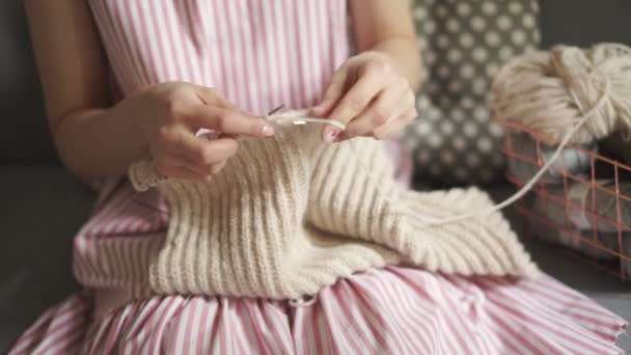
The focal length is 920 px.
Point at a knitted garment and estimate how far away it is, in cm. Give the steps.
Pixel: (313, 222)
Edges: (136, 188), (510, 228)
Size in the image = √((510 − 136)² + (228 − 188)²) = 376 px
Actual size ≈ 37.0 cm
Depth = focal length × actual size ÷ size in the image = 920 × 37.0 ÷ 376 = 90.5 cm
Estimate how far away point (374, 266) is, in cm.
91.2
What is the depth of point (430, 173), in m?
1.20
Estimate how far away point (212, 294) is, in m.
0.89
